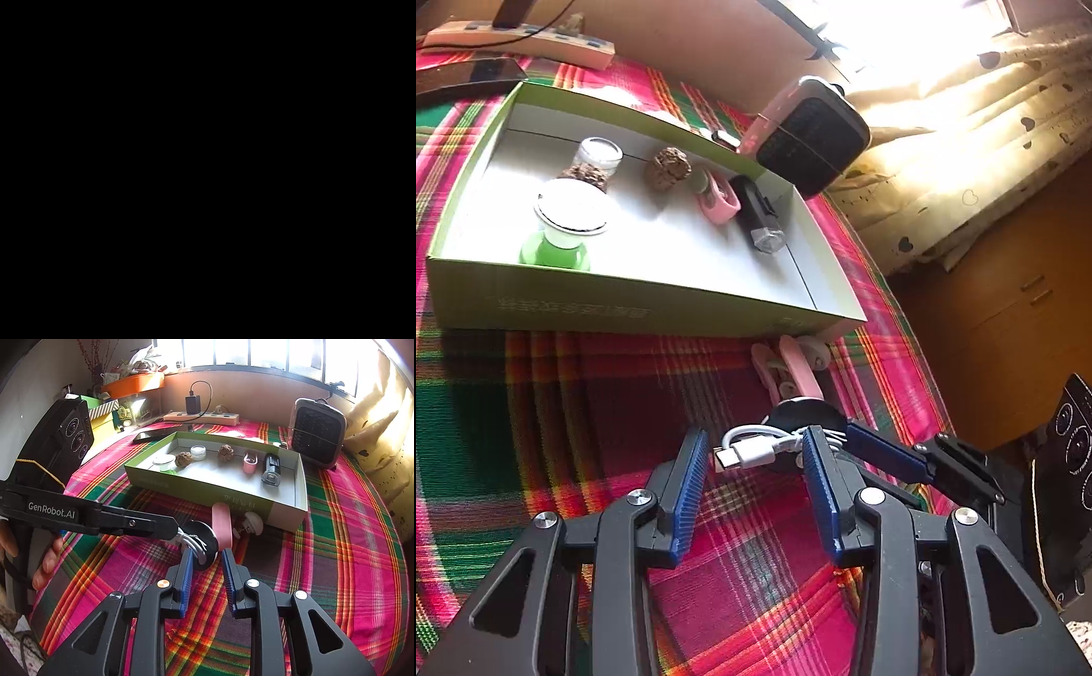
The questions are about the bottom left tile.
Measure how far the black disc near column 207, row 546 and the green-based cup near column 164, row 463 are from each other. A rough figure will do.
In the real scene, the black disc near column 207, row 546 and the green-based cup near column 164, row 463 are separated by 0.13 m, point to point.
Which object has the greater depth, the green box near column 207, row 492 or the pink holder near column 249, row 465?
Comparing the pink holder near column 249, row 465 and the green box near column 207, row 492, the more distant object is the pink holder.
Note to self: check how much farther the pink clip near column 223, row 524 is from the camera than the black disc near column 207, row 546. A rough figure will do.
In this image, the pink clip near column 223, row 524 is behind the black disc near column 207, row 546 by roughly 0.02 m.
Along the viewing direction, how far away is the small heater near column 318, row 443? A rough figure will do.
The small heater near column 318, row 443 sits 0.23 m from the camera.
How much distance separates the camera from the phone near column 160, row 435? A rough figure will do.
The camera sees the phone near column 160, row 435 at a depth of 0.36 m.
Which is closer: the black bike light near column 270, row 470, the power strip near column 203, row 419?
Looking at the black bike light near column 270, row 470 and the power strip near column 203, row 419, the camera sits closer to the black bike light.
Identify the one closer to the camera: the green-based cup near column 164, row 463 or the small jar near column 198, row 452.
Of the green-based cup near column 164, row 463 and the small jar near column 198, row 452, the one in front from the camera's view is the green-based cup.
